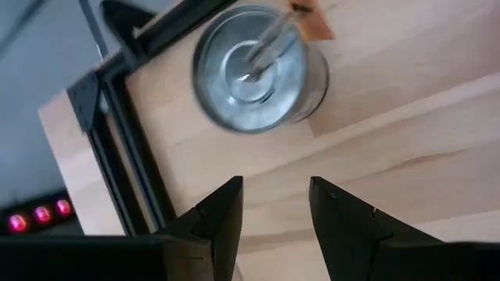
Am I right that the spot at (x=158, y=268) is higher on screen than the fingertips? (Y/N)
N.
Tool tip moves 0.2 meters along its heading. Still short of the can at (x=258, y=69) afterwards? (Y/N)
N
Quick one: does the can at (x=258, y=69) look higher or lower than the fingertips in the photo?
The can at (x=258, y=69) is higher in the photo.
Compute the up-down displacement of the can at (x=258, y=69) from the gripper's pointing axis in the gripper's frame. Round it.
The TCP, moving up or down in the tool frame to center on the can at (x=258, y=69), needs to go 0.04 meters up.
